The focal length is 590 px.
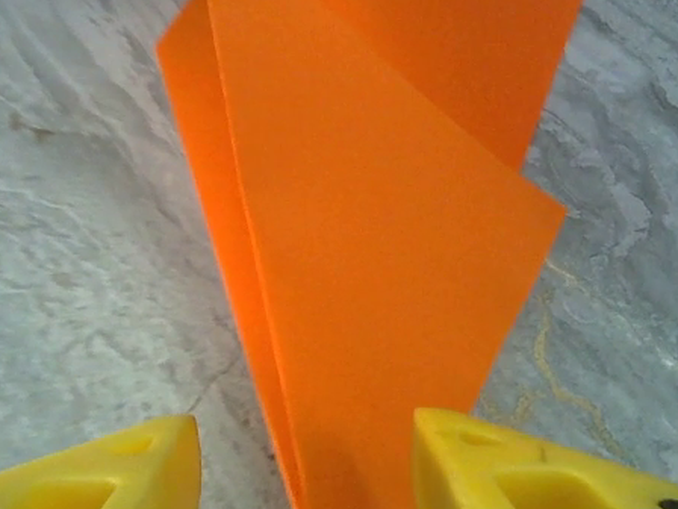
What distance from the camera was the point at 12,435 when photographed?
0.392 ft

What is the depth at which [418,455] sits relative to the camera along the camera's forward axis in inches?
3.61

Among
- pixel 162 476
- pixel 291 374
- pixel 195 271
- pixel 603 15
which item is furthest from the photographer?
pixel 603 15

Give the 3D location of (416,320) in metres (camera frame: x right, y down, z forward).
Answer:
(0.016, 0.013, 0.123)

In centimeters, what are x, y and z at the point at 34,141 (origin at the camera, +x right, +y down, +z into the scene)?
(-7.4, -2.7, 13.8)

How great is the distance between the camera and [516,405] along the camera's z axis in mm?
133

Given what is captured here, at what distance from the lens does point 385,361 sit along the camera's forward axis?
0.119 m

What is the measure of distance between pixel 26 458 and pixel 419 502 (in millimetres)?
80

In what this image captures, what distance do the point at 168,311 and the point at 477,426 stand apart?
0.240 feet

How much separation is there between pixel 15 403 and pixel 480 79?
131 millimetres

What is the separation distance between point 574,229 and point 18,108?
0.140m

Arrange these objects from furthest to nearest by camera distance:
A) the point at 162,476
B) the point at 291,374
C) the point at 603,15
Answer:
the point at 603,15 > the point at 291,374 > the point at 162,476

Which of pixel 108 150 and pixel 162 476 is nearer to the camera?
pixel 162 476

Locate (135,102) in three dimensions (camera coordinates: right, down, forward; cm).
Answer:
(-5.1, -3.8, 14.4)

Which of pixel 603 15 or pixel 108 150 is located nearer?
pixel 108 150

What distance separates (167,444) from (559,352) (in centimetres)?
9.3

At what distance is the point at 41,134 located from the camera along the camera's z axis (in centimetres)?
13.9

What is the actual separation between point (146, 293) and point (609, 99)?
0.129 m

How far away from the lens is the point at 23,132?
0.453ft

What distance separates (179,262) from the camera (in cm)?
13.4

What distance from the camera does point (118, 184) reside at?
0.450ft

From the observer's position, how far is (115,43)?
148 millimetres
